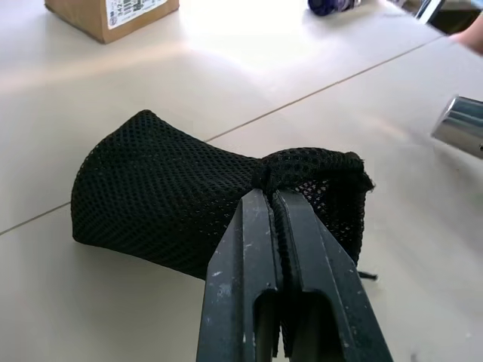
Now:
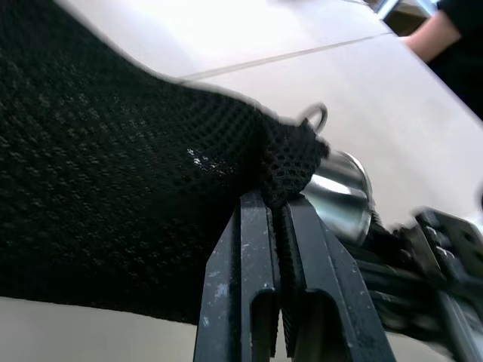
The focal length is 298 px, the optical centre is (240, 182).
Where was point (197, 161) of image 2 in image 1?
moved
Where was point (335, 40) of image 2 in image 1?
[387, 55]
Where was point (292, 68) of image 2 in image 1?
[352, 88]
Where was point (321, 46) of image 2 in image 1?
[375, 63]
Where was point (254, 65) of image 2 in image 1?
[319, 92]
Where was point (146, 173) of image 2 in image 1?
moved
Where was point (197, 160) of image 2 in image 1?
moved
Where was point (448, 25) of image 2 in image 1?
out of view
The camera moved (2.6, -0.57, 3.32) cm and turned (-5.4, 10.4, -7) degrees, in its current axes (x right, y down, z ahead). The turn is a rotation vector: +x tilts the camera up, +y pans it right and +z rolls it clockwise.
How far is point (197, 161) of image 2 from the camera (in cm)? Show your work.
In image 1: it moved, so can't triangulate
Estimated depth ~ 9.7 cm
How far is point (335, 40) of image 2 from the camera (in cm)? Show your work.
In image 1: (387, 55)
Lens distortion: small
With the camera's turn undone = (387, 55) rotated by (5.4, -10.4, 7) degrees = (344, 47)
Shift in x = 344 - 335 = 9 px, too small to triangulate
Estimated depth ~ 39.7 cm
